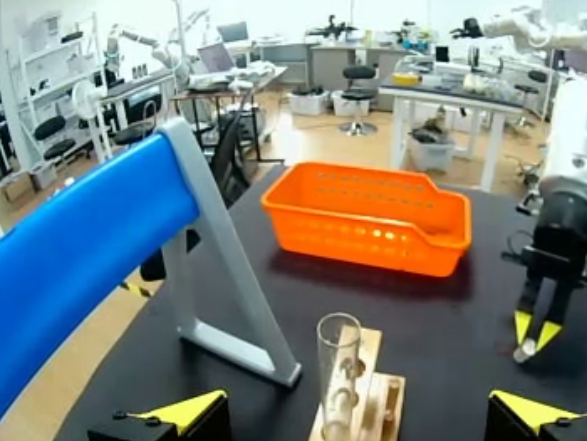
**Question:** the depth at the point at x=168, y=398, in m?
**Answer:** 0.346

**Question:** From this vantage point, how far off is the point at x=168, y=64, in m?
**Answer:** 2.490

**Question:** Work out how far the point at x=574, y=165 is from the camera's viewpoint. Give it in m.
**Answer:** 0.321

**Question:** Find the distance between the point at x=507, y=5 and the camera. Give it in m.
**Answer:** 3.488

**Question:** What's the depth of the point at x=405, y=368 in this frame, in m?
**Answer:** 0.350

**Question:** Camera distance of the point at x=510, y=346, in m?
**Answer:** 0.348

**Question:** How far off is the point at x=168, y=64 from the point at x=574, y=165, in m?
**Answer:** 2.795

